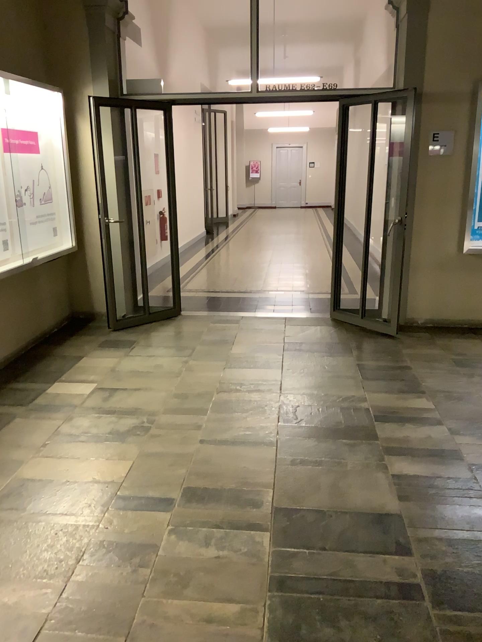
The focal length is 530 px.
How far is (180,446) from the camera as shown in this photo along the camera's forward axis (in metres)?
3.02

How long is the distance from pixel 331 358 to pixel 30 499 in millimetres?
2545

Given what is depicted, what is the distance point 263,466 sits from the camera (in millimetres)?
2805

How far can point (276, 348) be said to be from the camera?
14.9 ft

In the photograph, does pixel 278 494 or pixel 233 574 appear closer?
pixel 233 574

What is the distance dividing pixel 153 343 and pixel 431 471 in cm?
266

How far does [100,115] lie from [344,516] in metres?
3.90

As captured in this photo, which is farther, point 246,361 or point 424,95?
point 424,95

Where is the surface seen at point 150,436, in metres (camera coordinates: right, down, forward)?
(-0.52, 0.72, 3.13)

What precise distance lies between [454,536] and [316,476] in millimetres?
698

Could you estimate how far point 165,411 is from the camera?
136 inches

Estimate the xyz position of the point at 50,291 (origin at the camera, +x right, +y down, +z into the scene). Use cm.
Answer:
(-173, -21, 487)

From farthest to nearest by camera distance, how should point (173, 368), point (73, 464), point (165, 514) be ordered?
point (173, 368), point (73, 464), point (165, 514)

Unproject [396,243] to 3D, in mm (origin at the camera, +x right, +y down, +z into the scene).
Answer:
(1373, -620, 4680)

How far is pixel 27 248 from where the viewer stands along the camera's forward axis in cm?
452

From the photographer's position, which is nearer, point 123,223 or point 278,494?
point 278,494

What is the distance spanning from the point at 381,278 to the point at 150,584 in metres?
3.47

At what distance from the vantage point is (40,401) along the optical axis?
3635mm

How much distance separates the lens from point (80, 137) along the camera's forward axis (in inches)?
189

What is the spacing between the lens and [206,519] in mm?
2391

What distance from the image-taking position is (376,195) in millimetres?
4762

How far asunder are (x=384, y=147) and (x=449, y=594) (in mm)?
3645

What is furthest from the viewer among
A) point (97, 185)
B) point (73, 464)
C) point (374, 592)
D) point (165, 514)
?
point (97, 185)
